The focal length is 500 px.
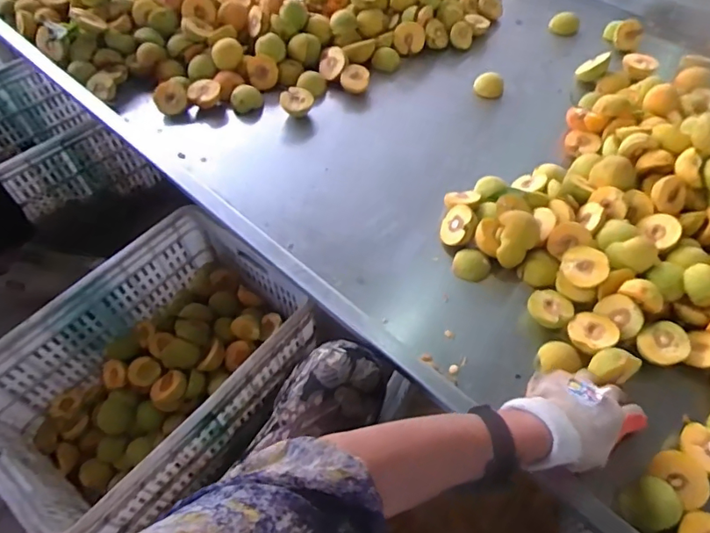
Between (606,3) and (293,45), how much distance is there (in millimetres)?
773

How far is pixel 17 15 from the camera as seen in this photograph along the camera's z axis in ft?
3.843

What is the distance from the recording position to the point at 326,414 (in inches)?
21.28

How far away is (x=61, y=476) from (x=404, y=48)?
3.574 ft

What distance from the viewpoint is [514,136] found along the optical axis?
923 mm

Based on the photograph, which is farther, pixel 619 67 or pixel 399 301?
pixel 619 67

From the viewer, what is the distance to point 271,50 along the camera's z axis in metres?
1.029

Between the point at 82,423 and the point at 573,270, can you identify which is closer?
the point at 573,270

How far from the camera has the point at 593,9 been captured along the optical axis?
1179 millimetres

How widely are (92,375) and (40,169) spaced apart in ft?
1.684

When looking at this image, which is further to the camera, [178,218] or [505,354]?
[178,218]

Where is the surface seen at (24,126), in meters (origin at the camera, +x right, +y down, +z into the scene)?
(-0.937, -0.397, 1.488)

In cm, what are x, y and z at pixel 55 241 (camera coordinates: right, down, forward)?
(-79.7, -6.3, 138.5)

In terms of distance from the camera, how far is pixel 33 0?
3.882 ft

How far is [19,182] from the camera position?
119.0cm

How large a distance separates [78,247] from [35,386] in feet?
1.866

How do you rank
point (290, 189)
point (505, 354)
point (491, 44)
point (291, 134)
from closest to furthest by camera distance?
point (505, 354) → point (290, 189) → point (291, 134) → point (491, 44)

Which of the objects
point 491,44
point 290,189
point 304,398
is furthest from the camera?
point 491,44

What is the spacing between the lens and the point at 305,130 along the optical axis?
0.978 metres

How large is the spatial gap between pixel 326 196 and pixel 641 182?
1.672 feet

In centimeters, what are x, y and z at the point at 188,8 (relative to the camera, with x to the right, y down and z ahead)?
(-32.9, -51.1, 103.4)

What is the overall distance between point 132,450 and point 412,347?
0.650 m

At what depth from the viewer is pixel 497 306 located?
731 millimetres
